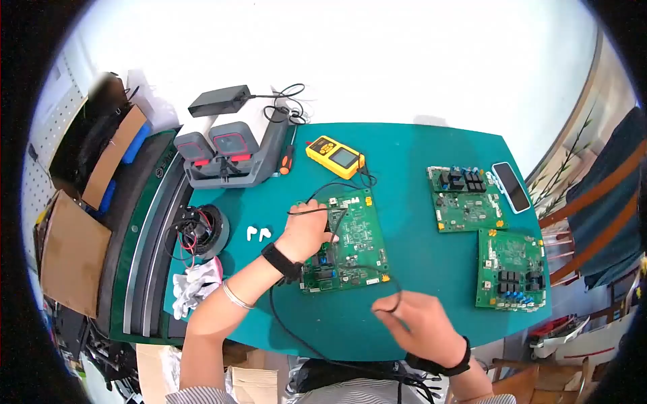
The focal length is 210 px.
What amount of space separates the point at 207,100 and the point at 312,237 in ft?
1.364

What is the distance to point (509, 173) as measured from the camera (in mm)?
515

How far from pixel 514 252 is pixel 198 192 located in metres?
0.833

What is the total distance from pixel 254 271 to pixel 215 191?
1.156ft

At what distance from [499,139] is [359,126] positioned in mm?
480

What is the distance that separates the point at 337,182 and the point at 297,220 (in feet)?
0.549

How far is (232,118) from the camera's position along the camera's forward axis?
38.0 centimetres

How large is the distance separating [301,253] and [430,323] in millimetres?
194

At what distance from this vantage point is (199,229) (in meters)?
0.374

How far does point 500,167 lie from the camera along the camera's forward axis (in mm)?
517

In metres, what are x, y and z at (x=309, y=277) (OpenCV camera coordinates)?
(-0.054, 0.136, 0.368)

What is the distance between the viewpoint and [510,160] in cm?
46.5

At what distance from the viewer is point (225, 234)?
410 mm

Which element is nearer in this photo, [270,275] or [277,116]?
[270,275]

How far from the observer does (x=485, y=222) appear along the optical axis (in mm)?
384

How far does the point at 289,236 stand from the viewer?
28.9cm

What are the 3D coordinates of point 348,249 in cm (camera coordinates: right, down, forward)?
(2.0, 8.7, 39.7)

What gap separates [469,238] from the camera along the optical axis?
0.371 metres

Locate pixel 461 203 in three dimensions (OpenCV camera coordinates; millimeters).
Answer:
(283, -3, 414)
